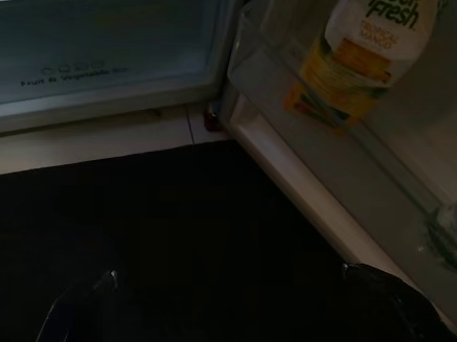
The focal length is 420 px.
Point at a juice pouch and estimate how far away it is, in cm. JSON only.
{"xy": [376, 31], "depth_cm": 27.5}
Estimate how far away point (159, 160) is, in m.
0.739
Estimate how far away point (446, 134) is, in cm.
37.5
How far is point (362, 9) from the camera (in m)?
0.267
